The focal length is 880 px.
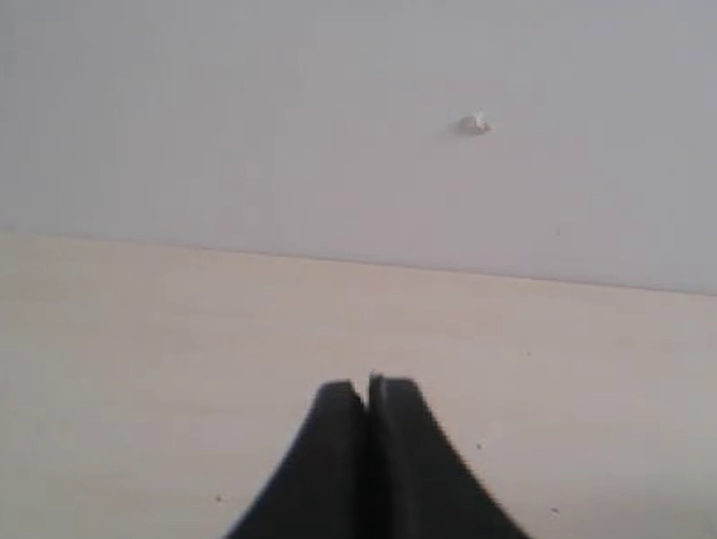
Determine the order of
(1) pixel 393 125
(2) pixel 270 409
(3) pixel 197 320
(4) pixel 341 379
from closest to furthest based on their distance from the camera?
1. (2) pixel 270 409
2. (4) pixel 341 379
3. (3) pixel 197 320
4. (1) pixel 393 125

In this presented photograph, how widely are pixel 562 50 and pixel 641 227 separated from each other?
6.49 inches

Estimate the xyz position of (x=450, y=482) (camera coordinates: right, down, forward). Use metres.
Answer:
(0.009, 0.021, 0.089)

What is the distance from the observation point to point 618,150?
66.3 centimetres

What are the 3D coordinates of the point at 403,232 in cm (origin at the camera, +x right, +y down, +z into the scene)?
(3.6, -2.9, 68.9)

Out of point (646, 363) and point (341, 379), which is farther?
point (646, 363)

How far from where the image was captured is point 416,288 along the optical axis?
0.678 metres

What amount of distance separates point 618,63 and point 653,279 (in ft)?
0.626

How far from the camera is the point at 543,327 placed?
25.54 inches

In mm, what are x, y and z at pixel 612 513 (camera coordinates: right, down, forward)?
(134, 127, 475)

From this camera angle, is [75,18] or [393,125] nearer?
[75,18]

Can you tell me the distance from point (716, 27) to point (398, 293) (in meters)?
0.297

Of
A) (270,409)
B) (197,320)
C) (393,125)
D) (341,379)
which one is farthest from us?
(393,125)

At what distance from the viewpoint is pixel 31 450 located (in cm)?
46.1

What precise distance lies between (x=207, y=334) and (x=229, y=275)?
0.085 m

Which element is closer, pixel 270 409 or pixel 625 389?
pixel 270 409

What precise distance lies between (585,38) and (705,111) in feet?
0.368

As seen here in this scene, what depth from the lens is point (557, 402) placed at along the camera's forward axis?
56.2 cm

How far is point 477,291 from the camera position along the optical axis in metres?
0.685

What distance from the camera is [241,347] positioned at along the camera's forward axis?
572mm

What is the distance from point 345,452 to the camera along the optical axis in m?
0.096

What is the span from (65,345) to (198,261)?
14.6cm

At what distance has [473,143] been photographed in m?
0.654
